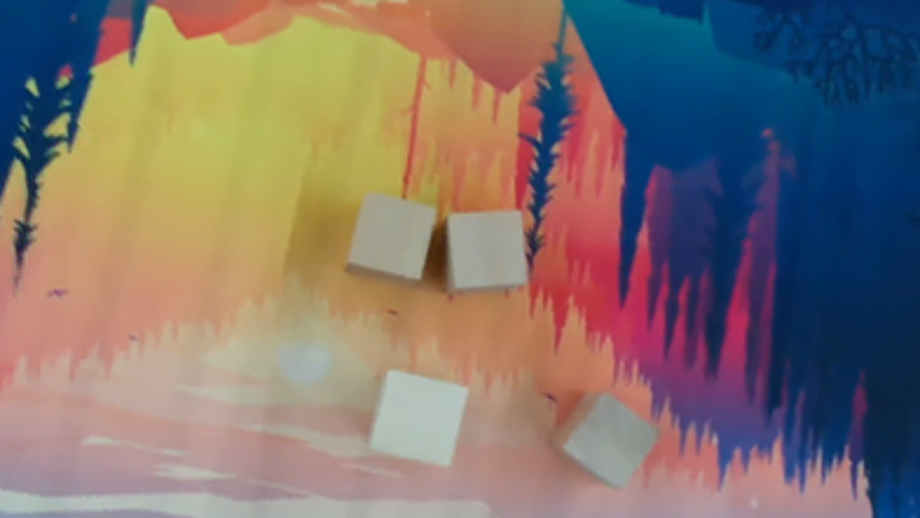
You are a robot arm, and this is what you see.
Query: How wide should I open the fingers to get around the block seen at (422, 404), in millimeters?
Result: approx. 30 mm
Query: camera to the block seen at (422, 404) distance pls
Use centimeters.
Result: approx. 38.4 cm
